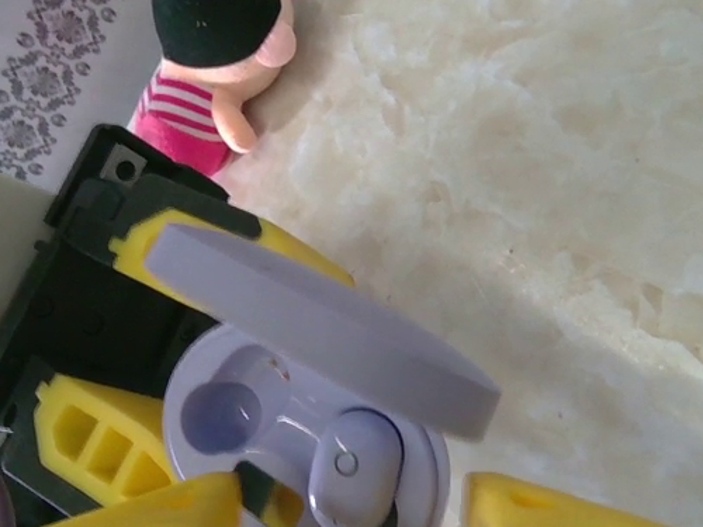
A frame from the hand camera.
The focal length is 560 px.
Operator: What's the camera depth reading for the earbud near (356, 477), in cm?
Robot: The camera sees the earbud near (356, 477) at a depth of 9.0 cm.
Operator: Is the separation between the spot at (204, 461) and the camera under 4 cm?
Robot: no
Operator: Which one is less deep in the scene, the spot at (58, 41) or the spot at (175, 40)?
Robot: Between the spot at (58, 41) and the spot at (175, 40), the one more in the foreground is the spot at (175, 40).
